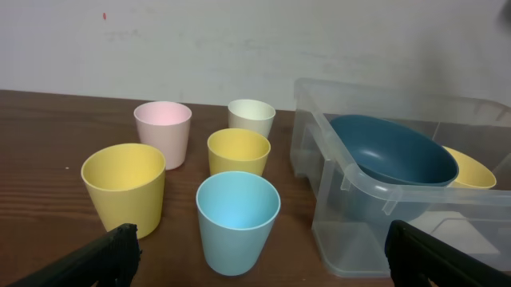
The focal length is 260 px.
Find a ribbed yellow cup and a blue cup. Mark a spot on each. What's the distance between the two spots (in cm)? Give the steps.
Ribbed yellow cup: at (123, 171), depth ~ 29.3 cm
Blue cup: at (238, 198), depth ~ 27.7 cm
Gap across the image ~ 13.5 cm
Depth gap = 29.3 - 27.7 = 1.6 cm
Straight-line distance = sqrt(gap across the image**2 + depth gap**2) = sqrt(13.5**2 + 1.6**2) = 13.6 cm
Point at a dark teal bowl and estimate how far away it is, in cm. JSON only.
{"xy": [396, 155], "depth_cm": 40.1}
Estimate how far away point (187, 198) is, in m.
0.34
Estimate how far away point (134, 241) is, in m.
0.09
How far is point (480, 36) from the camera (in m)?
0.59
